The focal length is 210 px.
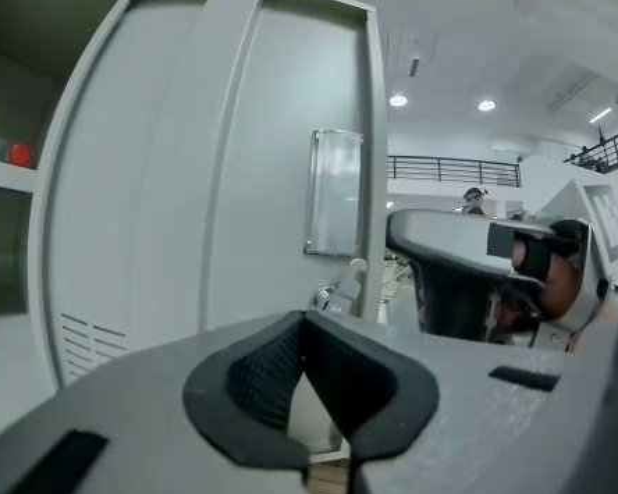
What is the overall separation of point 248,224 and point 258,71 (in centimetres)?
12.7

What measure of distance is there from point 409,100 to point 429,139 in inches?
56.66

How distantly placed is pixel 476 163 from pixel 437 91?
2644 mm

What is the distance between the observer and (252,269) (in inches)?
5.64

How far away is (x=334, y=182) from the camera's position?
0.14 m

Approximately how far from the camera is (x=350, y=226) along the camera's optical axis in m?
0.14

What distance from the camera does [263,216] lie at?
0.14 metres

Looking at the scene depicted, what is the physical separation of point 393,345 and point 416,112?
21.897ft

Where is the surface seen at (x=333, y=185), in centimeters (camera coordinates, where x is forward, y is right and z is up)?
(13.9, 1.7, 4.2)

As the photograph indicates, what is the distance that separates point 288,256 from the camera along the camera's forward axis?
14.2 cm

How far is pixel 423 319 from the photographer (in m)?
0.14

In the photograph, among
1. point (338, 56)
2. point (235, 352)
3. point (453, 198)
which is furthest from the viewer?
point (453, 198)

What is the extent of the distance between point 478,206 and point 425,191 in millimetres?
4043

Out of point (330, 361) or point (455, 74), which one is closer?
point (330, 361)

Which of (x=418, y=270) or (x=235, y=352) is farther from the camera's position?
(x=418, y=270)

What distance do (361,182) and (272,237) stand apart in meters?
0.07

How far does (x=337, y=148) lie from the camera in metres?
0.14

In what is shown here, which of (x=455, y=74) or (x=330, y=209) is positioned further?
(x=455, y=74)

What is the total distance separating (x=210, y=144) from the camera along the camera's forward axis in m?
0.13

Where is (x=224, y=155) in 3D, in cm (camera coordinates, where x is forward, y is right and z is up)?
(13.6, -6.2, 6.6)

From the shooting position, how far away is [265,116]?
0.14 m

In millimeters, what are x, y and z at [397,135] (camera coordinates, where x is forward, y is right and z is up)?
(5587, 2762, 3314)

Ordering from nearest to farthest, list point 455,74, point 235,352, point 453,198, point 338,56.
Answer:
point 235,352 < point 338,56 < point 455,74 < point 453,198
